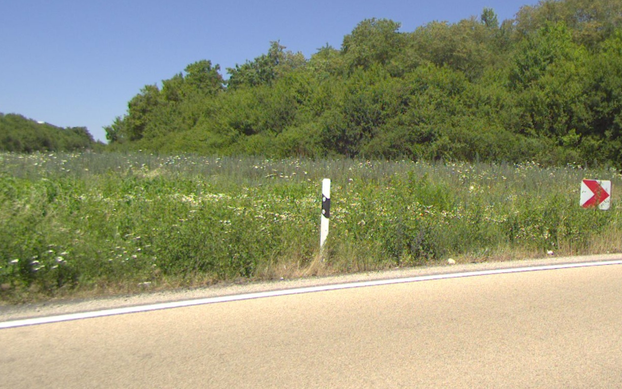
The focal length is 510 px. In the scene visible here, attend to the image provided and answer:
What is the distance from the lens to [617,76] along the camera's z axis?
3606 centimetres

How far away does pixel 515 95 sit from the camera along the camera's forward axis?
4127 centimetres

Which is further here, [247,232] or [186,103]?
[186,103]

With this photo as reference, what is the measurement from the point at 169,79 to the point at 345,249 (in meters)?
74.2

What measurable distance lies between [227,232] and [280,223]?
2.30 ft

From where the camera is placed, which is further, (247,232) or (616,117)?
(616,117)

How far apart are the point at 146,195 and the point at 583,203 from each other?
7816 mm

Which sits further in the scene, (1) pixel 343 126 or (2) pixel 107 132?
(2) pixel 107 132

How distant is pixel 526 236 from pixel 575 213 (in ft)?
3.56

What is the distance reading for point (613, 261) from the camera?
21.6 ft

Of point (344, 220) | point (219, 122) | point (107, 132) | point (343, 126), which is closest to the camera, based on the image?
point (344, 220)

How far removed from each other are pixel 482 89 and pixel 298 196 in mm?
40487

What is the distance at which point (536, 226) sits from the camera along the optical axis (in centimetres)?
837

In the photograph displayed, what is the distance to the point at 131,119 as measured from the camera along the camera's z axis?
238 ft

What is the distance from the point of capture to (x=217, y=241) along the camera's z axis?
6240mm

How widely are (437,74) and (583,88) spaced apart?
1317 cm

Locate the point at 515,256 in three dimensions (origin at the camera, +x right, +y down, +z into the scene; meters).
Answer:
(2.94, 0.85, 7.03)

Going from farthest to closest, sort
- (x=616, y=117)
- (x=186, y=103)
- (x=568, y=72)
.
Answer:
(x=186, y=103)
(x=568, y=72)
(x=616, y=117)

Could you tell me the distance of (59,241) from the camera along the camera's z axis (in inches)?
227

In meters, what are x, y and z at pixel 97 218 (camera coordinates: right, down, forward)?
(-2.89, 0.29, 7.35)

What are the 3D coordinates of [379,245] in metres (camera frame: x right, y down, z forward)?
(0.92, 0.66, 6.76)

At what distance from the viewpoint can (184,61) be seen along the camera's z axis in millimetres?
76228

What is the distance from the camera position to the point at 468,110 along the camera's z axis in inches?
1681
